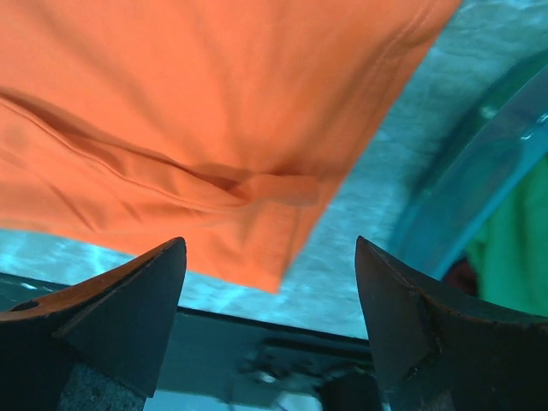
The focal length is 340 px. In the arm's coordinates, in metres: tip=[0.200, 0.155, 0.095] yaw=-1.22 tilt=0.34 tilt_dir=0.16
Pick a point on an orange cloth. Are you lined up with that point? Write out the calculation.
Orange cloth: pixel (211, 122)
Going straight down, the gripper lands at: (265, 165)
Error right in the image ≈ -0.032 m
Error up in the image ≈ 0.030 m
Image right, in the arm's axes = (cos(yaw), sin(yaw)) = (cos(-1.22), sin(-1.22)) = (0.344, -0.939)
Image up, in the arm's axes = (-sin(yaw), cos(yaw)) = (0.939, 0.344)
Move = error right · image right + error up · image up = -0.032 · (0.344, -0.939) + 0.030 · (0.939, 0.344) = (0.017, 0.040) m
Goal = tip + move = (0.200, 0.155) + (0.017, 0.040) = (0.217, 0.195) m
Distance to move = √(0.017² + 0.040²) = 0.043 m
Lined up (within 0.02 m)? 0.043 ≥ 0.02, so no
